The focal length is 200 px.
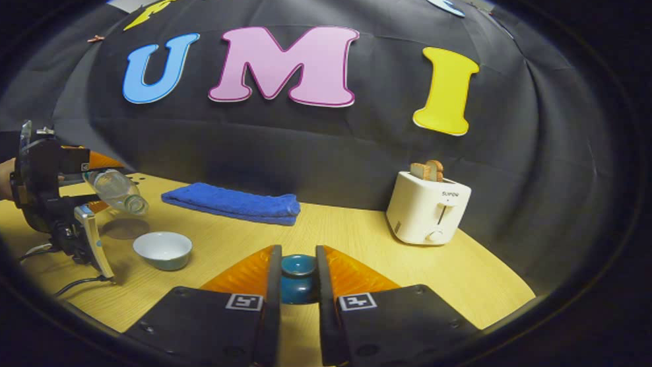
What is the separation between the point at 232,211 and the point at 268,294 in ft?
1.211

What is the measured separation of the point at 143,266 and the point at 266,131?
0.443 meters

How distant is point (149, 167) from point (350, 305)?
2.721ft

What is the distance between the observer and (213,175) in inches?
21.09

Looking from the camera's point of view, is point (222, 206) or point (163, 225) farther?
point (222, 206)

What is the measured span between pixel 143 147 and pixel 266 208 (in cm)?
59.1

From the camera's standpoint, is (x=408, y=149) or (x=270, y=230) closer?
(x=270, y=230)

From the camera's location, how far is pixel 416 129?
0.465 metres

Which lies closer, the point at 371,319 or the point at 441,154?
the point at 371,319

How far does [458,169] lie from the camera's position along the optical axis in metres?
0.499

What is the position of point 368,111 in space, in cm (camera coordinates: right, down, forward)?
(11.0, -19.8, 45.2)

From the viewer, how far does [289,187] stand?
0.545 meters

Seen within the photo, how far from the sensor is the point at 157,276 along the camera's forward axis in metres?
0.152

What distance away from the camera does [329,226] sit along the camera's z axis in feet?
1.410

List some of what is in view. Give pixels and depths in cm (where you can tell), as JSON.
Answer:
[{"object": "bottle", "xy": [119, 191]}, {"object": "white toaster", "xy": [428, 214], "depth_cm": 34.7}, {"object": "open white teacup", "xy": [162, 249], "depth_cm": 19.6}, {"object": "dark teal teacup lid", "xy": [298, 279], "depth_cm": 11.1}, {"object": "folded blue towel", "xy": [233, 204], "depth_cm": 43.1}, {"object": "wooden table", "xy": [375, 246], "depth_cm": 35.9}]

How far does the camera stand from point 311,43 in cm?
37.5

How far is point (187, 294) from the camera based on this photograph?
2.15 inches

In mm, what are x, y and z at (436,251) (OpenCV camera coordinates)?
(240, 160, 344)
